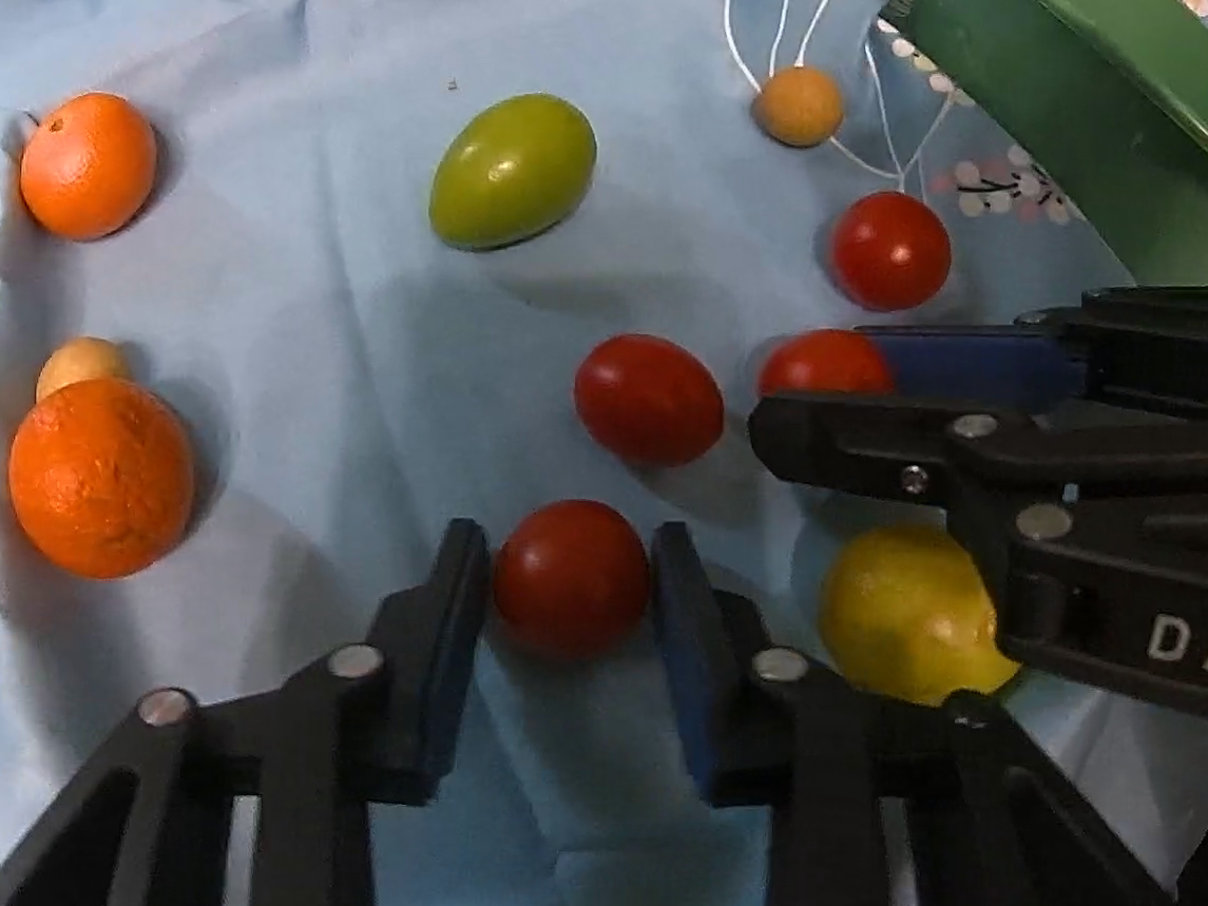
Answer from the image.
(1) Which of the two, the green fruit or the red tomato, is further from the camera?
Solution: the green fruit
(2) The blue flowered cloth and the yellow lemon: which is further from the camera?
Solution: the blue flowered cloth
(3) How wide does the hand have to open to take the green fruit? In centimetres, please.
Solution: 4.4 centimetres
(4) Estimate, in the real 3D scene, the distance from the green fruit at (512, 173) to the yellow lemon at (903, 618). In centimetres, please.
Solution: 12.2 centimetres
